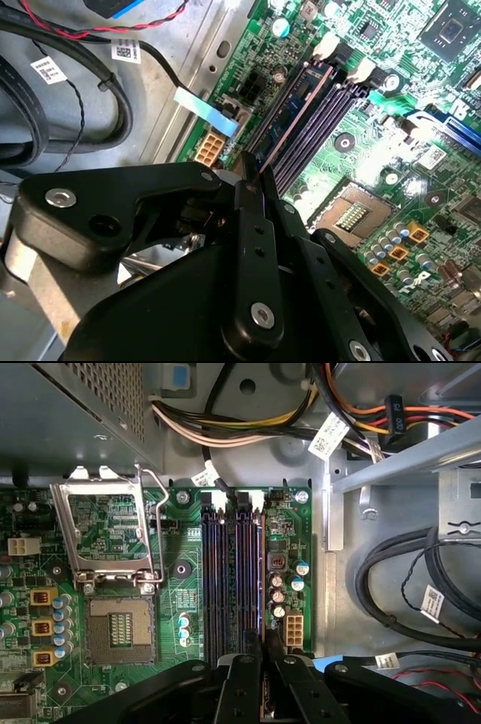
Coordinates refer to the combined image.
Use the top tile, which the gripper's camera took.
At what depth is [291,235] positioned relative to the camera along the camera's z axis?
0.105 m

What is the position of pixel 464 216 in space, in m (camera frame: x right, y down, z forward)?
(0.151, 0.025, 0.198)

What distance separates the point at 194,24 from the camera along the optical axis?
6.24 inches

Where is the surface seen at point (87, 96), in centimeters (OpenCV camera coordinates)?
(-9.1, -5.0, 17.7)

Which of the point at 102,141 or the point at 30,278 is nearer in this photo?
the point at 30,278

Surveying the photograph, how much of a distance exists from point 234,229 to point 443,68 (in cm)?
14.5

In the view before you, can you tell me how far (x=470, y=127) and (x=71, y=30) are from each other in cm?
21.2

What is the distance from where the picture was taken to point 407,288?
23.1 centimetres

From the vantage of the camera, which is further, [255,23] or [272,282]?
[255,23]

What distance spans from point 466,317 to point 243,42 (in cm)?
26.0

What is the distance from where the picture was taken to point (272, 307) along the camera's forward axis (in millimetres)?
65

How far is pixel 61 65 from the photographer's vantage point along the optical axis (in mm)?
164

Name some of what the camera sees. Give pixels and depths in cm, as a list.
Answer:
- ram (297, 113): 14.6 cm

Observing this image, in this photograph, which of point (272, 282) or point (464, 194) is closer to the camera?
point (272, 282)

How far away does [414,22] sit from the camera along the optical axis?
14.4 centimetres

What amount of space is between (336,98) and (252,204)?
83mm

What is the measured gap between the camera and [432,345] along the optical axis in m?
0.081

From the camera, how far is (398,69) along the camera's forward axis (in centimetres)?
15.4
